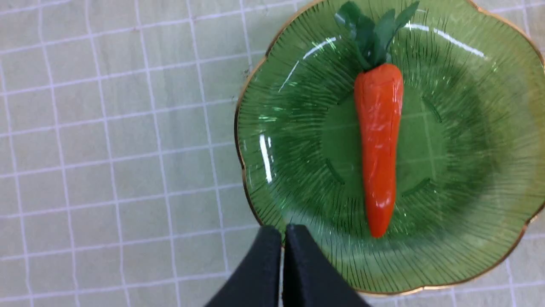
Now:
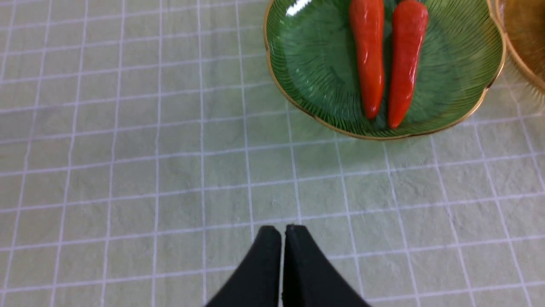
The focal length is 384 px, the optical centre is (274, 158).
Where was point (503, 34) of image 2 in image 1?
out of view
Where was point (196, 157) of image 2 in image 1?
[170, 286]
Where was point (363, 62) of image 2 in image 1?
[370, 175]
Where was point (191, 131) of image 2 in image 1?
[160, 251]
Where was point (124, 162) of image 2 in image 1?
[89, 291]
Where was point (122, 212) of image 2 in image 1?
out of view
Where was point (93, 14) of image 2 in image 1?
[14, 82]
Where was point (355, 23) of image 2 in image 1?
[358, 110]
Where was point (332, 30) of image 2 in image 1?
[328, 102]
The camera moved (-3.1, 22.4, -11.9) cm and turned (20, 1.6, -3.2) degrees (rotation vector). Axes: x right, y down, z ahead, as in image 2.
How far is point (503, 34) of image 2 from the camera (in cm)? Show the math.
Match in image 1: out of view, so can't triangulate
Depth by eye: about 39.4 cm
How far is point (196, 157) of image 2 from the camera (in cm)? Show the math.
Match in image 1: (170, 286)
Lens distortion: small
Corrected for the turn = (170, 286) rotated by (-20, -1.6, 3.2) degrees = (122, 456)
Shift in y = 456 - 157 = 299 px
Pixels from centre = 456 - 158 = 298 px
Depth = (focal length * move down - pixels from centre * move ahead) / shift = (384 * 22.4 - 298 * (-11.9)) / 299 = (8601.6 - (-3546.2)) / 299 = 12147.8 / 299 = 40.6 cm
